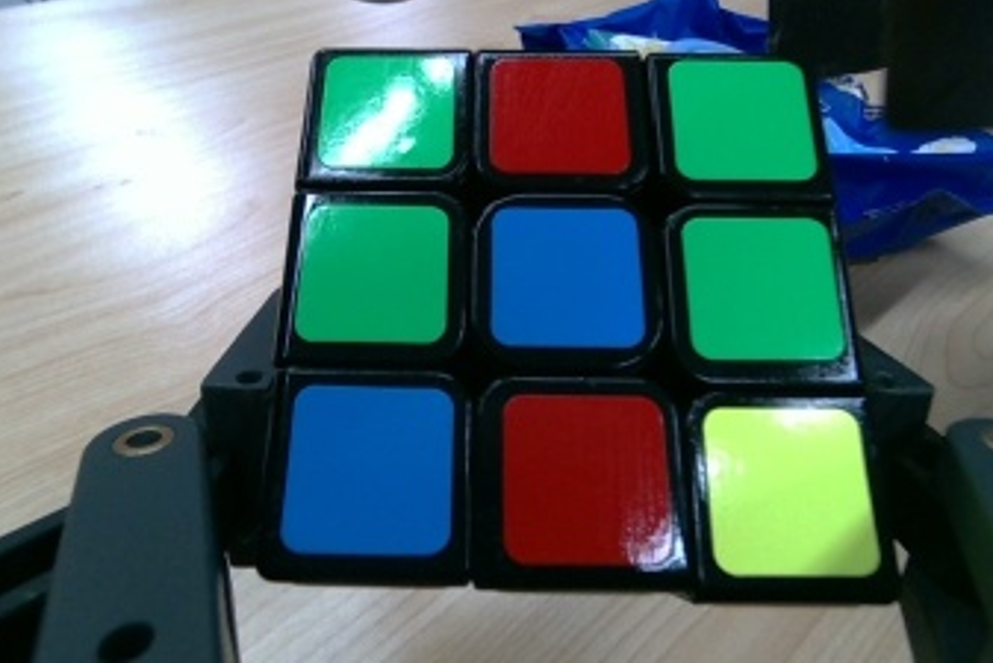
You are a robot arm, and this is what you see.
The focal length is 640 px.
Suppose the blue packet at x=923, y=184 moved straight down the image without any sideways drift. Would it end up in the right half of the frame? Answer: Yes.
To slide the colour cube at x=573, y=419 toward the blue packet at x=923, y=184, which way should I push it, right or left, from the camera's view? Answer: Right.
